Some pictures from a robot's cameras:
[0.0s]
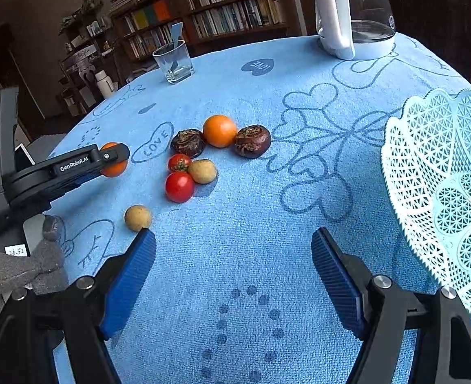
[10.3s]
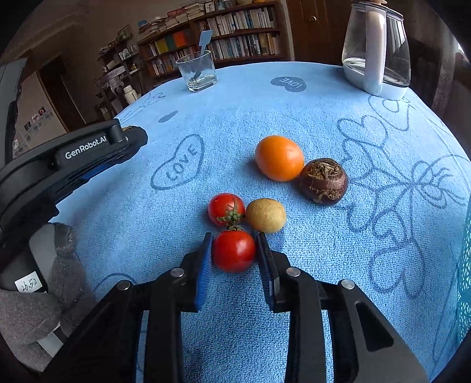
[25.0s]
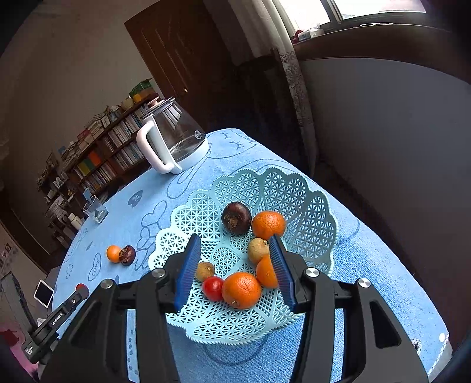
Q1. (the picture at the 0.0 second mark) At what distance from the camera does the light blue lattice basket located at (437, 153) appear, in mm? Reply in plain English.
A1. The distance from the camera to the light blue lattice basket located at (437, 153) is 167 mm.

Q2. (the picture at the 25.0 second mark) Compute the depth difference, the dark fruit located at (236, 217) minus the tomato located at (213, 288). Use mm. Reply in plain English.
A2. The camera's distance to the dark fruit located at (236, 217) is greater than its distance to the tomato located at (213, 288) by 56 mm.

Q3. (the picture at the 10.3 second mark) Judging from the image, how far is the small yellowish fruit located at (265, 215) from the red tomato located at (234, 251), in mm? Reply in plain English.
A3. In the real scene, the small yellowish fruit located at (265, 215) and the red tomato located at (234, 251) are separated by 30 mm, point to point.

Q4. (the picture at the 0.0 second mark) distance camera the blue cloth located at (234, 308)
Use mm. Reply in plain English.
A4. The depth at the blue cloth located at (234, 308) is 158 mm.

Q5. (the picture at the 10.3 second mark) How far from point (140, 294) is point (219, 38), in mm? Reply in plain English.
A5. The distance separating point (219, 38) and point (140, 294) is roughly 1860 mm.

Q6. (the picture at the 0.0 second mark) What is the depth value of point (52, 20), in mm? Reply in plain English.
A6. The depth at point (52, 20) is 2073 mm.

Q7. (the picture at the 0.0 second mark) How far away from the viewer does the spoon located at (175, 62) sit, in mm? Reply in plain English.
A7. The depth of the spoon located at (175, 62) is 443 mm.

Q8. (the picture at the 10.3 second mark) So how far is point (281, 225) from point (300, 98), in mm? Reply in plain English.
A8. A straight line from point (281, 225) to point (300, 98) would be 201 mm long.

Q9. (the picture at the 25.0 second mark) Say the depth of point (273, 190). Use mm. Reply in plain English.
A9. The camera is separated from point (273, 190) by 231 mm.

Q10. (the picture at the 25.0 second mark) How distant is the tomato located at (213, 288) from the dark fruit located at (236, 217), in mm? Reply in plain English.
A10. The estimated distance from the tomato located at (213, 288) to the dark fruit located at (236, 217) is 92 mm.

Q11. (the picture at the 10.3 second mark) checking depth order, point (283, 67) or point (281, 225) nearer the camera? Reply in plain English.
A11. Out of point (283, 67) and point (281, 225), closest to the camera is point (281, 225).

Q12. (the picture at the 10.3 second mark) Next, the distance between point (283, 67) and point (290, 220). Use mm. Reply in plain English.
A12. The distance from point (283, 67) to point (290, 220) is 353 mm.

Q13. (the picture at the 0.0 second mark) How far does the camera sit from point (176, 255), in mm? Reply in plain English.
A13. The depth at point (176, 255) is 199 mm.

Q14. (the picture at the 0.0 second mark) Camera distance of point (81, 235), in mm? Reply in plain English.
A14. In camera coordinates, point (81, 235) has a depth of 245 mm.

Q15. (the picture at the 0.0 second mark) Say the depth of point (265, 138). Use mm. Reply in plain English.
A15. Point (265, 138) appears at a camera distance of 247 mm.

